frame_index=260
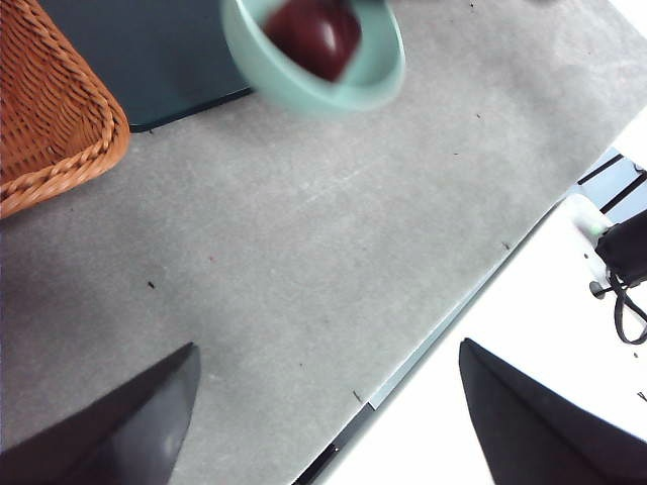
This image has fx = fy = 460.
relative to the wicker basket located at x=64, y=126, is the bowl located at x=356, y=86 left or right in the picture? right
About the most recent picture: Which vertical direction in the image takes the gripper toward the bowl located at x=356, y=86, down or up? up
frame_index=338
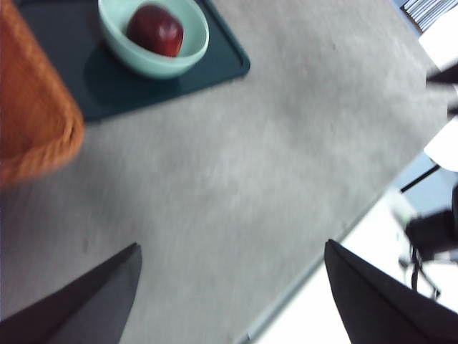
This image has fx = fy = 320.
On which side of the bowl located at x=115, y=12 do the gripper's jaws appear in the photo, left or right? right
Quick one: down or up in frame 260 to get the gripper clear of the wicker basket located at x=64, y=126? down
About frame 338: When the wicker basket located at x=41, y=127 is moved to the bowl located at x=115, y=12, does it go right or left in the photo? right
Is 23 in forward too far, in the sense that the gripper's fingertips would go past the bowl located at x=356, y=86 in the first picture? yes
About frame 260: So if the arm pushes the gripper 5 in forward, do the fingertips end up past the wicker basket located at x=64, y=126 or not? no
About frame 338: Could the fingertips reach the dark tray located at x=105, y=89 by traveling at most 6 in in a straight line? no
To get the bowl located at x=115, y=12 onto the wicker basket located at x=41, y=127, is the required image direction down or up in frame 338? down
